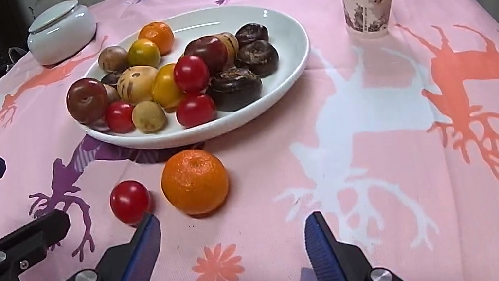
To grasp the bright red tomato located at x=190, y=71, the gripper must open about 3.0cm.
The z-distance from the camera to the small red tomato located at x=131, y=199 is 19.4cm.
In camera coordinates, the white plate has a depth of 30.6cm.
